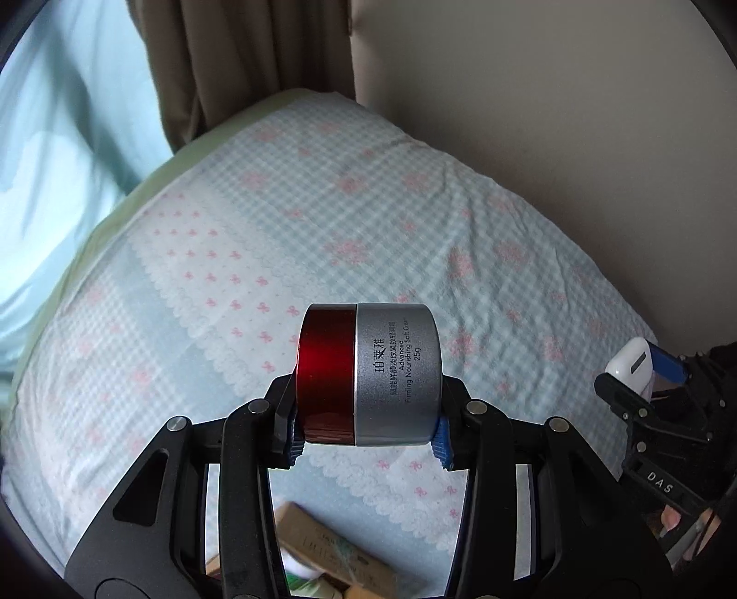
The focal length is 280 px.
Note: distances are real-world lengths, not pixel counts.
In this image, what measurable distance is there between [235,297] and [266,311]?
0.164 feet

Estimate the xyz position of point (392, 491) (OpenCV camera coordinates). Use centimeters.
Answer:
(3.0, 25.4, 27.4)

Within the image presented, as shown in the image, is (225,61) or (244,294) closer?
(244,294)

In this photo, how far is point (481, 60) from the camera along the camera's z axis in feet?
1.306

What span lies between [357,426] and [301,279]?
304 mm

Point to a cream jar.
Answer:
(373,373)

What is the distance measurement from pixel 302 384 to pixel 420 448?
0.291 meters

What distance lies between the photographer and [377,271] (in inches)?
14.78

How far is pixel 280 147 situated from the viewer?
17.68 inches

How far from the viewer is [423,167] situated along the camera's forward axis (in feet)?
1.500

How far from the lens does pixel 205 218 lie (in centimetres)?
39.2

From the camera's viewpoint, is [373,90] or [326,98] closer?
[326,98]

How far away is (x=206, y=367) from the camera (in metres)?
0.312

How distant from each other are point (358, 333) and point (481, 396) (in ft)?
1.032

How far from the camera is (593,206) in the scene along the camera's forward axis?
0.443 meters

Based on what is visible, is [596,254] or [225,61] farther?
[596,254]

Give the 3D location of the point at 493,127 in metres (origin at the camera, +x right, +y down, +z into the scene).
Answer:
(0.272, -0.336, 0.506)

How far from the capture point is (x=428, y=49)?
0.451 m
